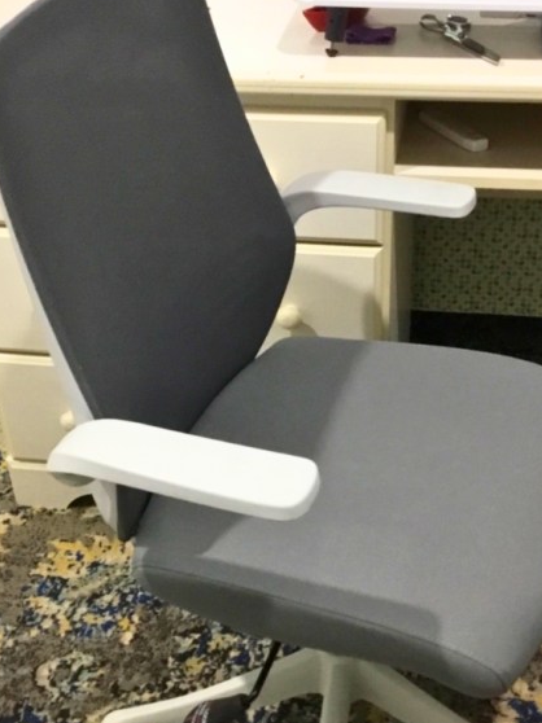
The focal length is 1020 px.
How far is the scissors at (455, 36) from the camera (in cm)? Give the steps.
Opposite edges: (420, 17), (500, 60)
Real size across the line of sight ≈ 12.0 cm
Size in pixels = √((500 - 420)² + (60 - 17)²) = 91 px
Depth = focal length · real size / size in pixels = 1020 · 12.0 / 91 = 134.5 cm
